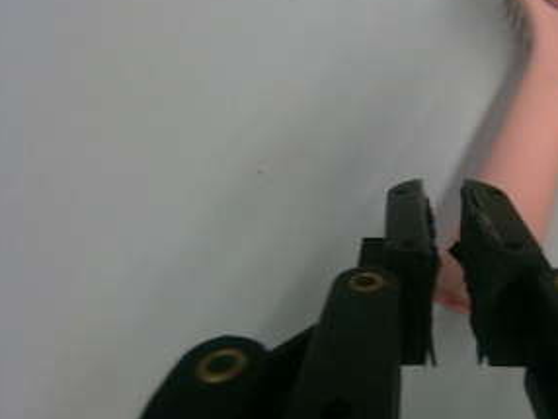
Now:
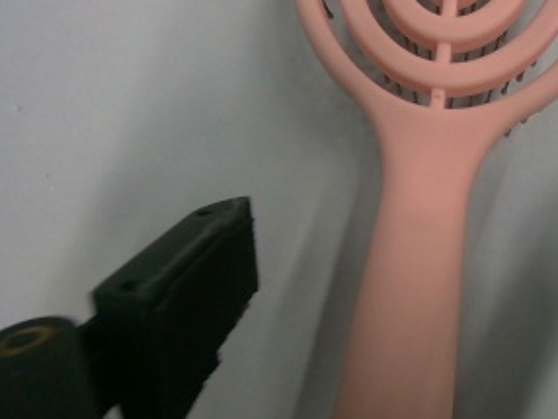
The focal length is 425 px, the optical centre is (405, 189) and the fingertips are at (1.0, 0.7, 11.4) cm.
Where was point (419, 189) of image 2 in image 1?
[555, 59]
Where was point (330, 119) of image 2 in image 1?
[490, 37]
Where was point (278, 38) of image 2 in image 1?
out of view
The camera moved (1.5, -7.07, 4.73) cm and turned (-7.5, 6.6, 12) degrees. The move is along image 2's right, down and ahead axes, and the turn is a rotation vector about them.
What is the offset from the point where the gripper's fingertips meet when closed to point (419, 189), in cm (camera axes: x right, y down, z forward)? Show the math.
Match in image 1: (555, 59)
Lens distortion: small
With the camera's turn undone = (555, 59) rotated by (7.5, -6.6, -12) degrees = (472, -24)
Shift in y = -24 - 189 = -213 px
Pixels from centre = -24 - 189 = -213 px
Depth = (focal length × move down - pixels from centre × move ahead) / shift = (425 × (-7.07) - (-213) × 4.73) / (-213) = (-3004.75 - (-1007.49)) / (-213) = -1997.26 / (-213) = 9.4 cm
Right of the camera = (x - centre x) × depth / focal length = (419 - 405) × 9.4 / 425 = 0.3 cm
Down from the camera = (y - centre y) × depth / focal length = (189 - 189) × 9.4 / 425 = 0.0 cm
Offset = (right, down, depth) - fingertips = (0.3, 0.0, 9.4) - (1.0, 0.7, 11.4) = (-0.7, -0.7, -2.0) cm
Would closing now pinch that exact spot? maybe
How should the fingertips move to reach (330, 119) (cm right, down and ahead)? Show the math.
Match in image 1: (490, 37)
Lens distortion: small
With the camera's turn undone = (490, 37) rotated by (7.5, -6.6, -12) degrees = (403, -37)
Shift in y = -37 - 119 = -156 px
Pixels from centre = -37 - 189 = -226 px
Depth = (focal length × move down - pixels from centre × move ahead) / shift = (425 × (-7.07) - (-226) × 4.73) / (-156) = (-3004.75 - (-1068.98)) / (-156) = -1935.77 / (-156) = 12.4 cm
Right of the camera = (x - centre x) × depth / focal length = (330 - 405) × 12.4 / 425 = -2.2 cm
Down from the camera = (y - centre y) × depth / focal length = (119 - 189) × 12.4 / 425 = -2.0 cm
Offset = (right, down, depth) - fingertips = (-2.2, -2.0, 12.4) - (1.0, 0.7, 11.4) = (-3.2, -2.7, 1.0) cm
Would closing now pinch that exact spot? no
